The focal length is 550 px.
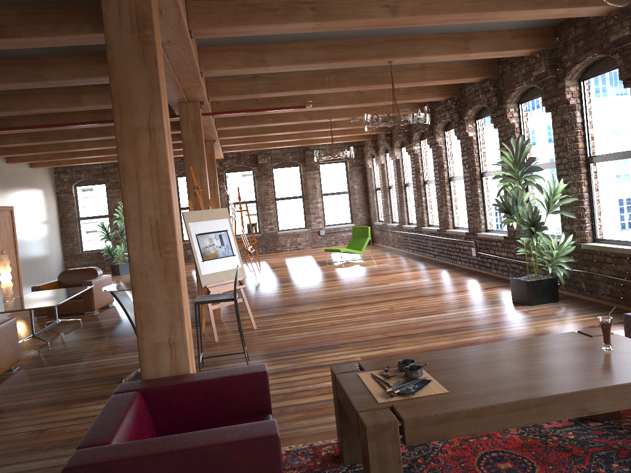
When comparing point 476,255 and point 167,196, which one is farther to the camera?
point 476,255

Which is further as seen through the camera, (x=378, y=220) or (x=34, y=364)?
(x=378, y=220)

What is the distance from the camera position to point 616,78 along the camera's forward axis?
6.10 metres

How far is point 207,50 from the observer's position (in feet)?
20.2

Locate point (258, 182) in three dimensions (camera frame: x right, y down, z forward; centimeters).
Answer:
(-177, -89, 1693)

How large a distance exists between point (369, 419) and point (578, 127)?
556 cm

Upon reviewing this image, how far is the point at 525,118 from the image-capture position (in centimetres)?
804

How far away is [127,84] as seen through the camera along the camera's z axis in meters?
3.22

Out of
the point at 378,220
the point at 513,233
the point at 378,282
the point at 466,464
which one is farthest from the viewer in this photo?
the point at 378,220

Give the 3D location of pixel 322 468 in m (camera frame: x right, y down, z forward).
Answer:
(0.04, 1.46, 3.10)

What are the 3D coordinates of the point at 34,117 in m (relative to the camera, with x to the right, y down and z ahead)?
(-4.47, -1.48, 8.67)

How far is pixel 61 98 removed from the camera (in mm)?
7339

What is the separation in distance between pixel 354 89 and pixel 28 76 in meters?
4.30

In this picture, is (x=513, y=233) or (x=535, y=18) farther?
(x=513, y=233)

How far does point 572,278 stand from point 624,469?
454 centimetres

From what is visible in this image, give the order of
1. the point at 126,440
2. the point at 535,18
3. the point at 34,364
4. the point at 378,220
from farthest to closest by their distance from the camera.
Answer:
the point at 378,220 > the point at 34,364 > the point at 535,18 > the point at 126,440

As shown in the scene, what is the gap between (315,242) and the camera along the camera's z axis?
676 inches

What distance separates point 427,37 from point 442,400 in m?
5.02

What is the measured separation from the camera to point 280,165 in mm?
17153

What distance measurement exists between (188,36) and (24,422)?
348 cm

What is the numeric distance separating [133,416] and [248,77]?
5.75 meters

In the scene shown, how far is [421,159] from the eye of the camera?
41.0ft

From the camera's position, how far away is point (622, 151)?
6.13 metres
